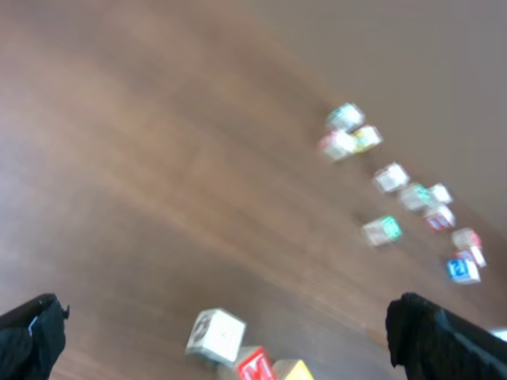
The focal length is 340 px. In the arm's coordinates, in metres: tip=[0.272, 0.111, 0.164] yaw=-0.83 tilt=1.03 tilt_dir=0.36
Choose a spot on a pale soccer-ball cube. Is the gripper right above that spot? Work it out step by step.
Pale soccer-ball cube: pixel (217, 334)
Spot straight below the gripper: (85, 340)
Gap right in the image ≈ 0.088 m
Gap up in the image ≈ 0.007 m
Image right, in the arm's axes = (cos(yaw), sin(yaw)) = (cos(-0.83), sin(-0.83)) = (0.675, -0.738)
Image up, in the arm's axes = (-sin(yaw), cos(yaw)) = (0.738, 0.675)
Move = gap right * image right + gap up * image up = 0.088 * (0.675, -0.738) + 0.007 * (0.738, 0.675) = (0.065, -0.060) m
Target = tip + move = (0.272, 0.111) + (0.065, -0.060) = (0.337, 0.051) m
Distance to move = sqrt(0.065^2 + (-0.060)^2) = 0.088 m
Lined up (within 0.02 m)? 0.088 >= 0.02, so no
